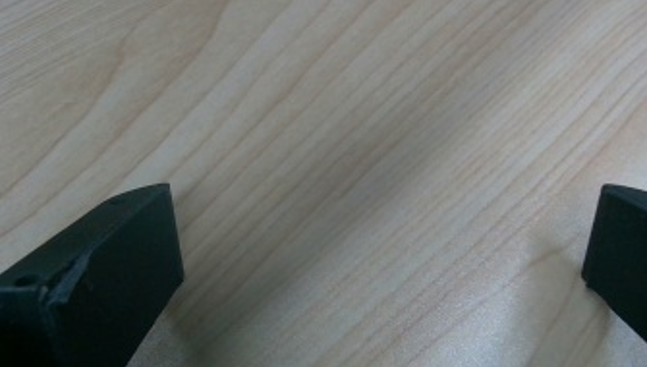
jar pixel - No jar visible
the table at pixel 344,111 distance from viewpoint - 0.116m
